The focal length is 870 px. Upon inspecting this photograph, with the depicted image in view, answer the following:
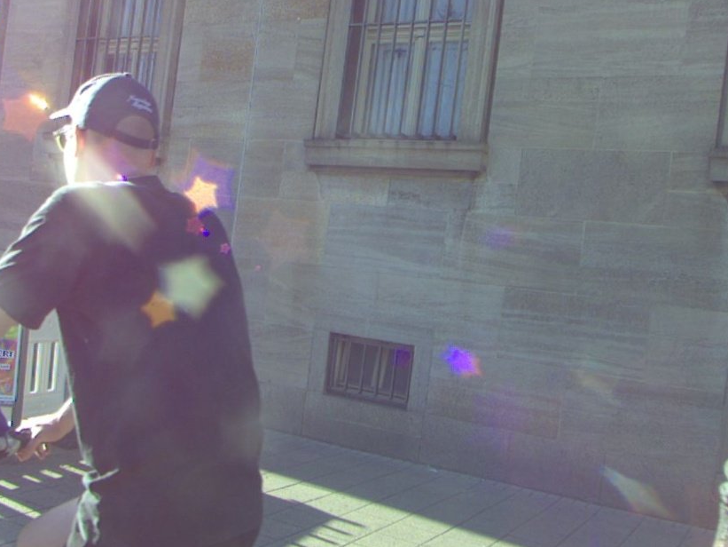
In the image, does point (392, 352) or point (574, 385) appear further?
point (392, 352)

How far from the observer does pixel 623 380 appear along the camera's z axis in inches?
262

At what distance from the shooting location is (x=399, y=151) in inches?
294

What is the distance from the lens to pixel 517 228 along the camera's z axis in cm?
710

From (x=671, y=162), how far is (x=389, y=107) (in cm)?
240

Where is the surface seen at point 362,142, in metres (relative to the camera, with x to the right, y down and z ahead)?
(-0.02, -1.09, 7.67)

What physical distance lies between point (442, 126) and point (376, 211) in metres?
0.92

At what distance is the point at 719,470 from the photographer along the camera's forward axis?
6.33m

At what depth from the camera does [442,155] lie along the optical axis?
731 cm

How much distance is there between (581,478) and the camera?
671 cm

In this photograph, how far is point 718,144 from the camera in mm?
6515

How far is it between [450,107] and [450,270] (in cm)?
144

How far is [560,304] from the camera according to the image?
692 cm

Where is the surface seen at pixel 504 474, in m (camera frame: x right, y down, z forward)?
(1.09, 1.52, 6.96)

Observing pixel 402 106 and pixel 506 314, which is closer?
pixel 506 314

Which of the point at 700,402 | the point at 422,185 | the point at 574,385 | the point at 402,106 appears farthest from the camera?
the point at 402,106

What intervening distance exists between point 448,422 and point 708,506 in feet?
6.48

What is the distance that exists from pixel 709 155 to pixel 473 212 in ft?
5.81

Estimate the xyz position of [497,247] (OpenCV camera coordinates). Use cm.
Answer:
(106, -20, 715)

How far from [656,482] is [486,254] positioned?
208 centimetres

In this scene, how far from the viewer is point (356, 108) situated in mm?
7873

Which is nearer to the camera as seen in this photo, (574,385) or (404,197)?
(574,385)

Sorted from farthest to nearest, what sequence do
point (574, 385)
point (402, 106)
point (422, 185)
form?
point (402, 106)
point (422, 185)
point (574, 385)
